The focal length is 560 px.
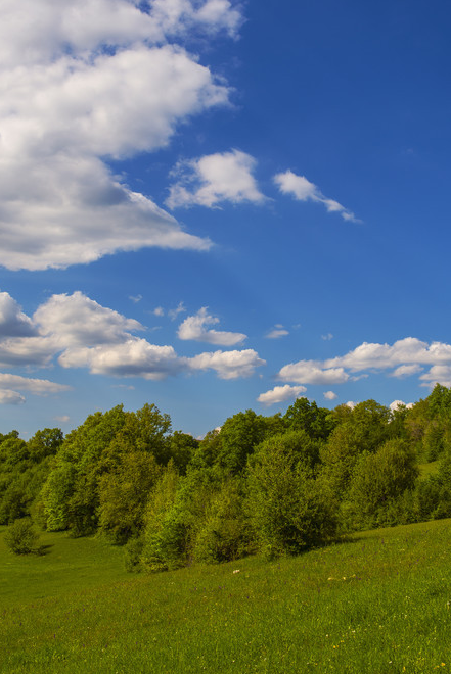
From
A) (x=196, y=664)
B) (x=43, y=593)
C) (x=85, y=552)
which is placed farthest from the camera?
(x=85, y=552)

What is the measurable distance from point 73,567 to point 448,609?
206 feet

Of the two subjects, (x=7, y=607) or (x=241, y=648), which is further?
(x=7, y=607)

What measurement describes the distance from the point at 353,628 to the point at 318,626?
4.66 feet

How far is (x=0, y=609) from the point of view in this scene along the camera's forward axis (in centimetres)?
4576

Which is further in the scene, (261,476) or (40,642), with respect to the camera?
(261,476)

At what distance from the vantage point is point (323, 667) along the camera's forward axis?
1443cm

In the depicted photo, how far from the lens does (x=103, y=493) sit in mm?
82677

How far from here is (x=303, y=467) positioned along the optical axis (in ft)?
146

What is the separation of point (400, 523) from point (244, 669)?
47048 mm

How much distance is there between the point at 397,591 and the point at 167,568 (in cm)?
4219

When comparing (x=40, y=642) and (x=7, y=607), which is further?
(x=7, y=607)

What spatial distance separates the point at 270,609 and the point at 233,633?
2.68m

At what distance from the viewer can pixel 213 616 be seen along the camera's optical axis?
24.2 m

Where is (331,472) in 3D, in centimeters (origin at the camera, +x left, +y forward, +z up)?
(-1301, 7117, -1658)

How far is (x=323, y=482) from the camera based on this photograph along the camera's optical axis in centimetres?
4102

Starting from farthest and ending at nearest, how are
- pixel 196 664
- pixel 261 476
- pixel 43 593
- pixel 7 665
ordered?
pixel 43 593, pixel 261 476, pixel 7 665, pixel 196 664

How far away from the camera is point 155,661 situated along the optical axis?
63.5 ft

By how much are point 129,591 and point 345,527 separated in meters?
20.8

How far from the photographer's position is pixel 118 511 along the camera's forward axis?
264 ft

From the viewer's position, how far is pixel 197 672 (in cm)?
1715

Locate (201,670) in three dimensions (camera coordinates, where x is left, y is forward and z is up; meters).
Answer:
(0.68, 17.25, -9.54)

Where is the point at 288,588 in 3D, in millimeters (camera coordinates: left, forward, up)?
(-2772, 25988, -11007)
